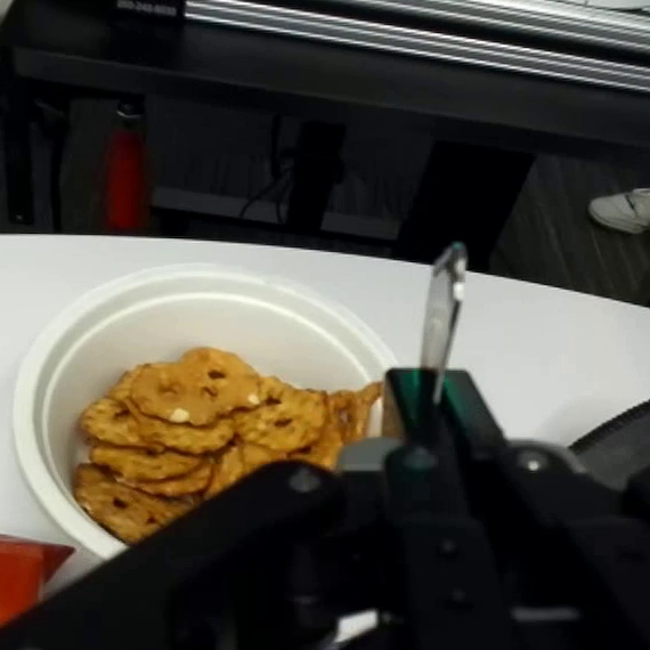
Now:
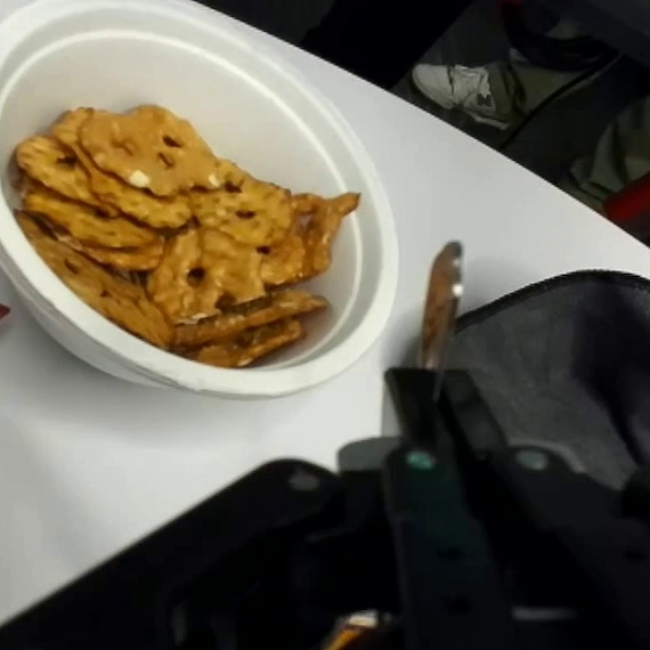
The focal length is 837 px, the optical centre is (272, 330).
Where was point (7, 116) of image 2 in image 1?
[60, 392]
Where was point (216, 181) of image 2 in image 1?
[256, 399]
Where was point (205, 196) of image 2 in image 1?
[248, 414]
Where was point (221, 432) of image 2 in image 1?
hidden
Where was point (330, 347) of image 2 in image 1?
hidden
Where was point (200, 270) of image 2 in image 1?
hidden
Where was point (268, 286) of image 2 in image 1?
hidden
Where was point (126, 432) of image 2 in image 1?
hidden
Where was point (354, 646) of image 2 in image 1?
on the gripper
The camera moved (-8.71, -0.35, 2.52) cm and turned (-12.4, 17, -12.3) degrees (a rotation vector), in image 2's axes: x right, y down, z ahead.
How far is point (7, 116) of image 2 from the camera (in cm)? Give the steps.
Same point in image 1: (60, 392)
Lens distortion: small
Without the rotation = (60, 392) rotated by (12.4, -17, 12.3) degrees = (-229, 122)
Shift in x = -229 - 7 = -236 px
Pixels from centre = -229 - 272 = -501 px
Depth = (focal length * move right - pixels from centre * move ahead) / shift = (837 * (-8.71) - (-501) * 2.52) / (-236) = (-7290.27 - (-1262.52)) / (-236) = -6027.75 / (-236) = 25.5 cm
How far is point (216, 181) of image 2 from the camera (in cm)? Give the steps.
Same point in image 1: (256, 399)
Lens distortion: small
Without the rotation = (256, 399) rotated by (12.4, -17, 12.3) degrees = (3, 183)
Shift in x = 3 - 216 = -213 px
Pixels from centre = 3 - 272 = -269 px
Depth = (focal length * move right - pixels from centre * move ahead) / shift = (837 * (-8.71) - (-269) * 2.52) / (-213) = (-7290.27 - (-677.88)) / (-213) = -6612.39 / (-213) = 31.0 cm
